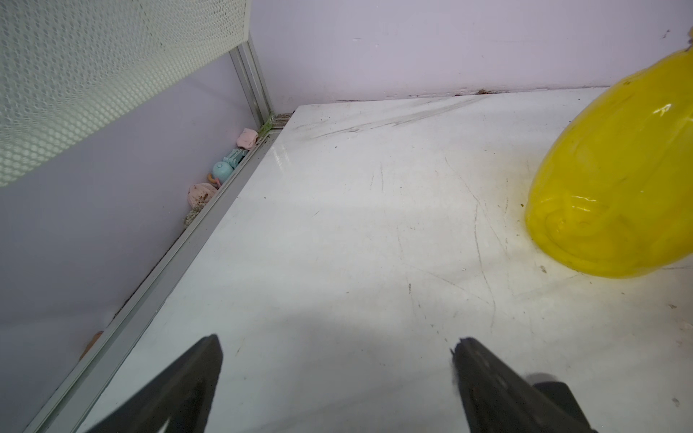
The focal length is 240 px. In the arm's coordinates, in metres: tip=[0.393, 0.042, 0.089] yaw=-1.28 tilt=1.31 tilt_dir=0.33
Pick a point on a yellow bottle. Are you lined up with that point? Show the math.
Yellow bottle: at (610, 212)
Spot straight below the gripper: (360, 400)
Gap right in the image ~ 0.154 m
Gap up in the image ~ 0.067 m
Image right, in the arm's axes = (cos(yaw), sin(yaw)) = (cos(-1.28), sin(-1.28)) = (0.287, -0.958)
Image up, in the arm's axes = (-sin(yaw), cos(yaw)) = (0.958, 0.287)
Move = gap right * image right + gap up * image up = 0.154 * (0.287, -0.958) + 0.067 * (0.958, 0.287) = (0.108, -0.128) m
Goal = tip + move = (0.393, 0.042) + (0.108, -0.128) = (0.501, -0.086) m
Distance to move = sqrt(0.108**2 + (-0.128)**2) = 0.167 m
Lined up (within 0.02 m)? 0.167 >= 0.02, so no
